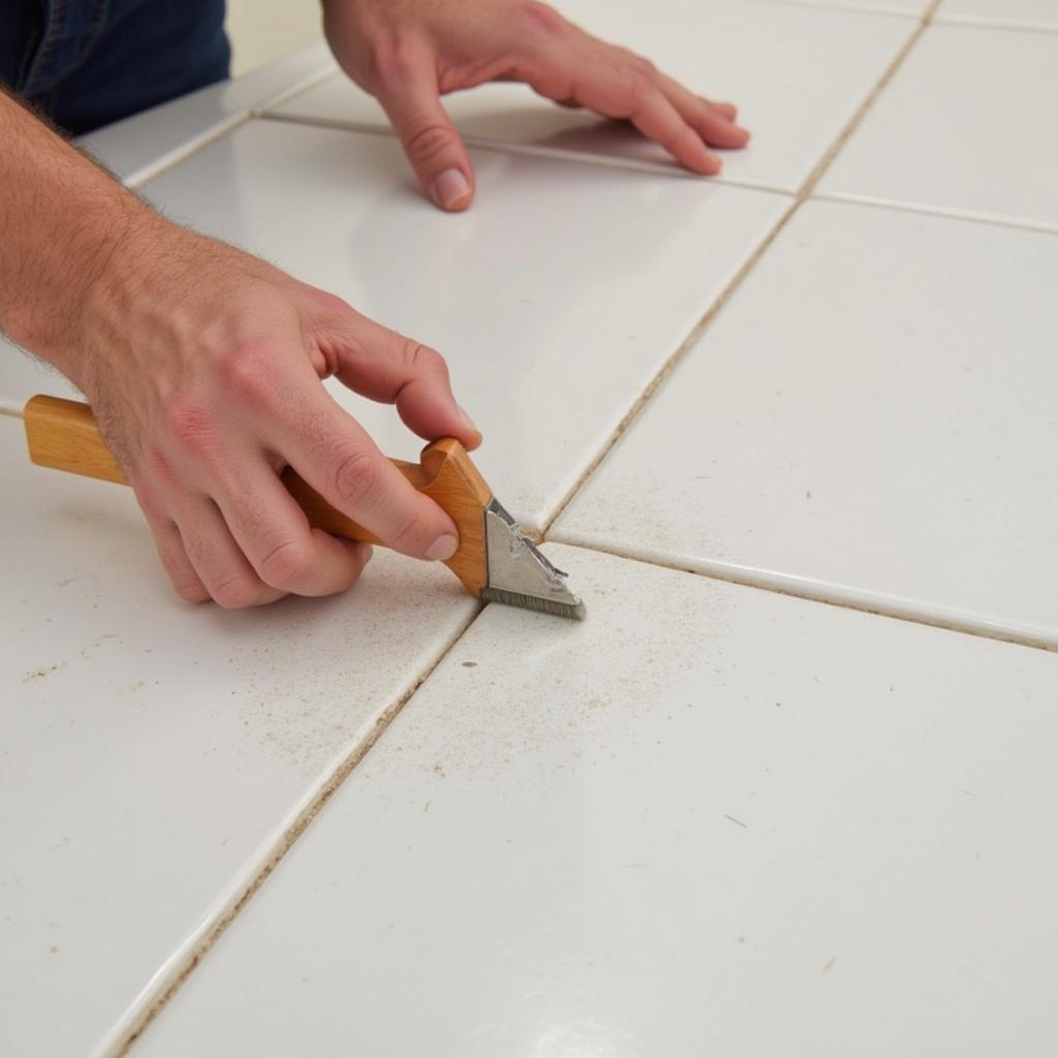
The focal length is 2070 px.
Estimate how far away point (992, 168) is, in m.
0.979
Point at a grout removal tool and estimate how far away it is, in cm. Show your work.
Location: (436, 477)
Edges: (26, 417), (580, 600)
Span in pixels = √((580 − 26)² + (600 − 417)²) = 583 px
Actual span ≈ 19.0 cm
Depth = focal length × actual span ÷ span in pixels = 2070 × 19.0 ÷ 583 = 67.5 cm
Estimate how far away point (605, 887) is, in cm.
58.5
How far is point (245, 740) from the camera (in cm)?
63.5
